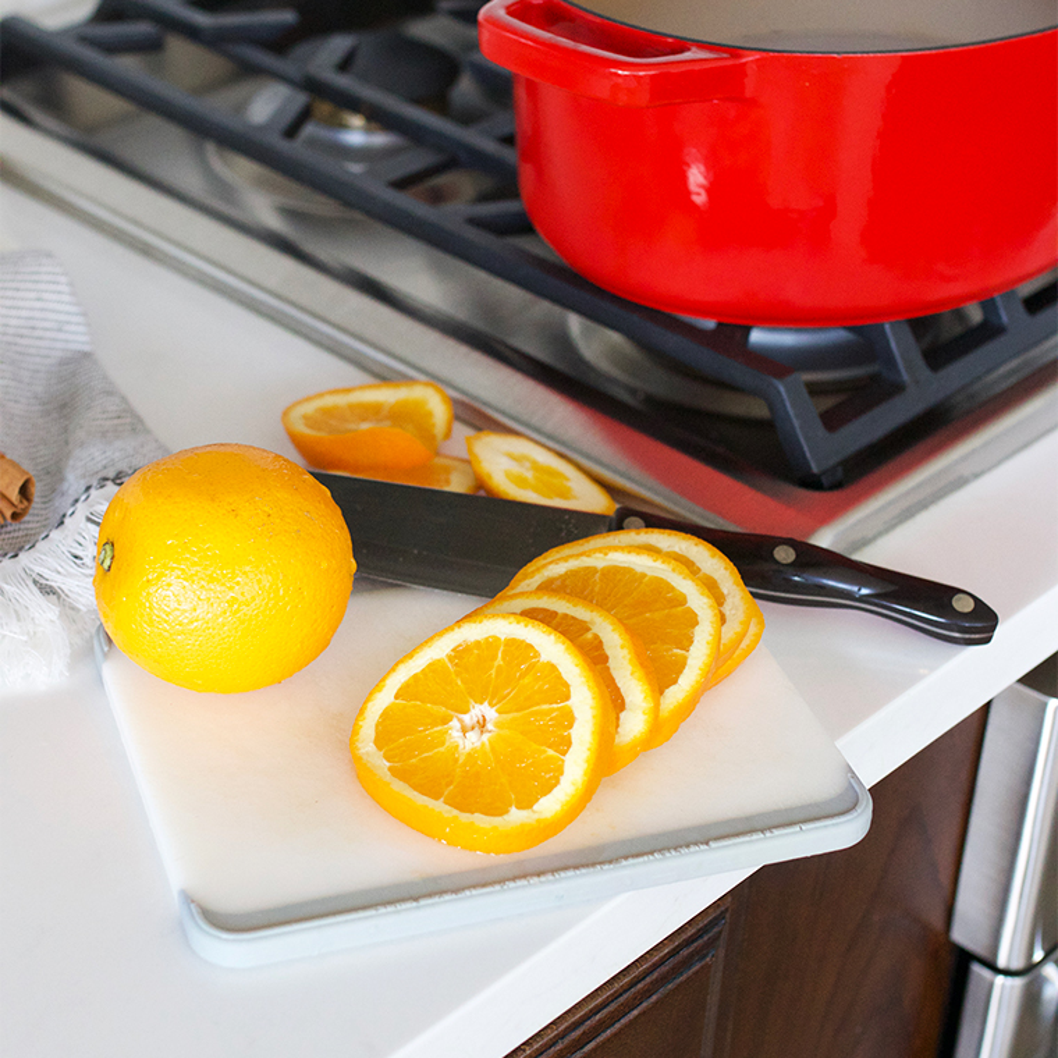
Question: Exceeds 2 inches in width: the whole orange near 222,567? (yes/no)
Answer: yes

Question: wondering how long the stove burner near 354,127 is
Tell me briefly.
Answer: It's about 5.0 inches long.

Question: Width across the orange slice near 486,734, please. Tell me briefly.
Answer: I'd say 2.8 inches.

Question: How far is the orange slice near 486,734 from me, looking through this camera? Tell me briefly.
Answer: The camera is 20.8 inches from the orange slice near 486,734.

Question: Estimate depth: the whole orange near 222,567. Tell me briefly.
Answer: It's 21.4 inches away.

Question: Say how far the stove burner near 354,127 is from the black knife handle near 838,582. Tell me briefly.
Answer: 16.4 inches

